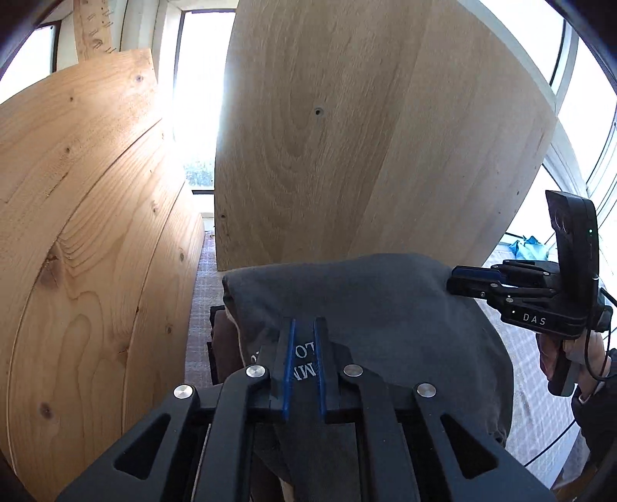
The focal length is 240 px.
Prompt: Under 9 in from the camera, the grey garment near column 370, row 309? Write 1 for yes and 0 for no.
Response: 1

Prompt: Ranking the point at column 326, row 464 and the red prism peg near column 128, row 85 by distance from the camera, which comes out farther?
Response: no red prism peg visible

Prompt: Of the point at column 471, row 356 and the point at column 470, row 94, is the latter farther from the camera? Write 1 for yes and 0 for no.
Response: 1

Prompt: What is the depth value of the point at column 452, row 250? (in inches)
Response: 13.5

